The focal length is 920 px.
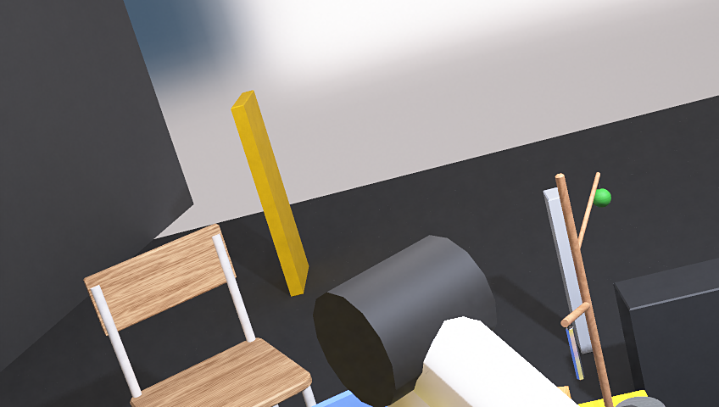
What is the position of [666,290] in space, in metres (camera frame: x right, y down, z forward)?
(0.840, 0.238, 2.523)

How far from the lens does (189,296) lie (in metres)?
2.750

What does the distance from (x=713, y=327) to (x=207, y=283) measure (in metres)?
1.447

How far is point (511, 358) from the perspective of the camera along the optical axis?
64.5 centimetres

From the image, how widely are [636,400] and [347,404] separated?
36.4 cm

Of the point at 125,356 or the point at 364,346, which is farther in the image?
the point at 125,356

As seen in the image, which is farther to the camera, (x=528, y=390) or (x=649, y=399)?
(x=649, y=399)

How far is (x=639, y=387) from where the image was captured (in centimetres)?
265.1

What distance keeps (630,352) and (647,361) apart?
13.1 cm

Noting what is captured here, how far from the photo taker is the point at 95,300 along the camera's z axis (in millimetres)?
2613

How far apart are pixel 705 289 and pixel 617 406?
4.893 ft

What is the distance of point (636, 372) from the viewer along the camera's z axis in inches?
104.02

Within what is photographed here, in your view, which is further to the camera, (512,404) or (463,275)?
(463,275)

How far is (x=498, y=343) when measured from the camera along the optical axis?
653mm

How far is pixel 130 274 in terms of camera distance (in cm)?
265.6

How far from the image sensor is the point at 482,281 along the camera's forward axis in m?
0.672

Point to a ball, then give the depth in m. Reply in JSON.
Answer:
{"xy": [602, 197], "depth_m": 1.265}

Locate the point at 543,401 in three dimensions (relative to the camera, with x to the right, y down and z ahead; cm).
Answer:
(12.5, 13.5, 62.6)
